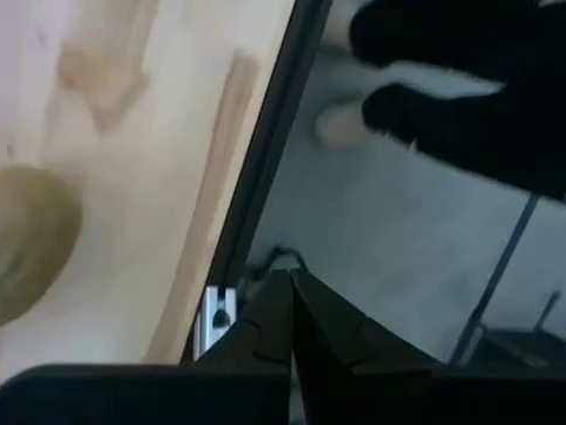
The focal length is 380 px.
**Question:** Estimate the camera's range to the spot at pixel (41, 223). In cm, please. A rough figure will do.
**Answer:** ~15 centimeters

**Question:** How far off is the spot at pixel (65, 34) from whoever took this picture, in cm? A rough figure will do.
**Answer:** ~16 centimeters

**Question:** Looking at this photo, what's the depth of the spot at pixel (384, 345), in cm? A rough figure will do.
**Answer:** ~6 centimeters

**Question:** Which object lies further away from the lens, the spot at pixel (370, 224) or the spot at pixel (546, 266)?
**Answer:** the spot at pixel (546, 266)

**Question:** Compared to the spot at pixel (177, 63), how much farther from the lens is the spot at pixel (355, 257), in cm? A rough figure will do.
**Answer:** ~125 centimeters

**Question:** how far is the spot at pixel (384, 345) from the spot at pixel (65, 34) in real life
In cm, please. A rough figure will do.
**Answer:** ~18 centimeters

